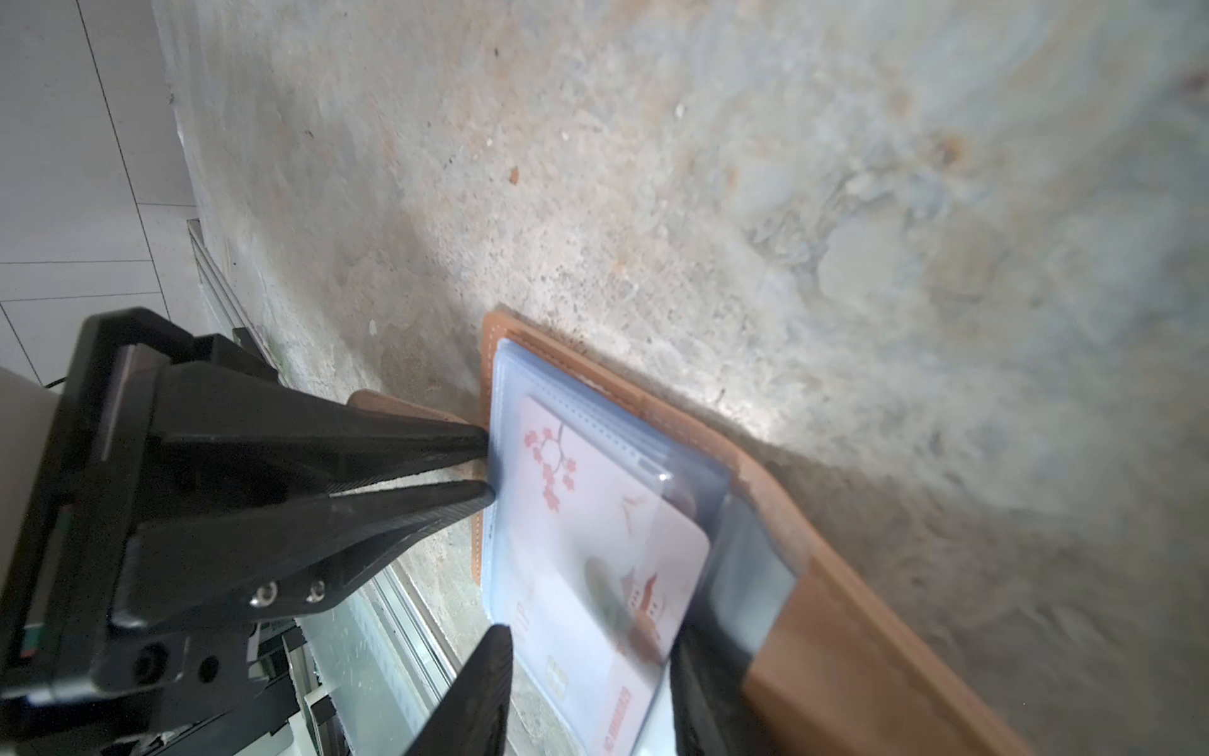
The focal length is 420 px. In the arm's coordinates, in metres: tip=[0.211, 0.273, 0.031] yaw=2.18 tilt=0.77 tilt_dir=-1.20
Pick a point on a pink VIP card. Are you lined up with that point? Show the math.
Pink VIP card: at (602, 555)
Going straight down, the gripper lands at: (627, 609)
Offset right in the image ≈ -0.009 m
Offset up in the image ≈ 0.010 m
Image right, in the arm's axes = (cos(yaw), sin(yaw)) = (cos(2.18), sin(2.18)) = (-0.572, 0.820)
Image up, in the arm's axes = (-sin(yaw), cos(yaw)) = (-0.820, -0.572)
Move = offset right × image right + offset up × image up = -0.009 × (-0.572, 0.820) + 0.010 × (-0.820, -0.572) = (-0.003, -0.013) m
Goal = tip + move = (0.211, 0.273) + (-0.003, -0.013) = (0.208, 0.260) m
Distance to move = √((-0.003)² + (-0.013)²) = 0.013 m
Lined up (within 0.02 m)? 0.013 < 0.02, so yes
